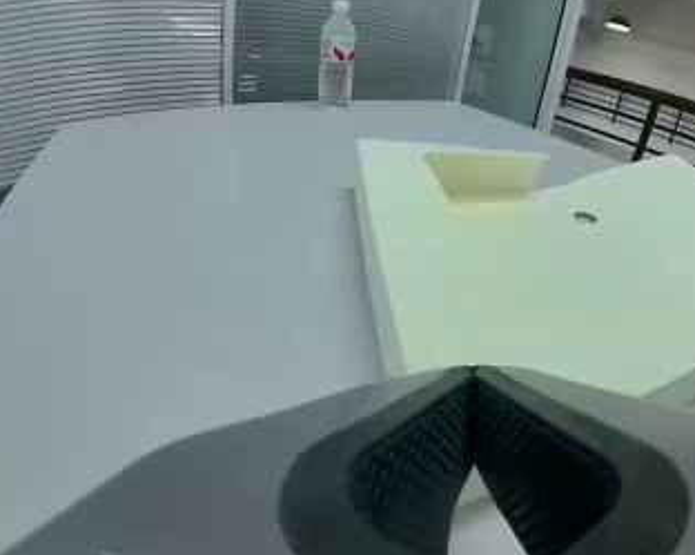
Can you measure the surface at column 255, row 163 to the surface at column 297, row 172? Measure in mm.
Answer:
61 mm.
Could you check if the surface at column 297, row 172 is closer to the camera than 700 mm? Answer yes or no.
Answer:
Yes.
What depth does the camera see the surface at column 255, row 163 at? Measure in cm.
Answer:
42.2 cm.
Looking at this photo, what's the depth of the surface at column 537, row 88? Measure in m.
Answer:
1.770 m.
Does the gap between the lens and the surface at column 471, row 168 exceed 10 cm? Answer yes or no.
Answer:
Yes.
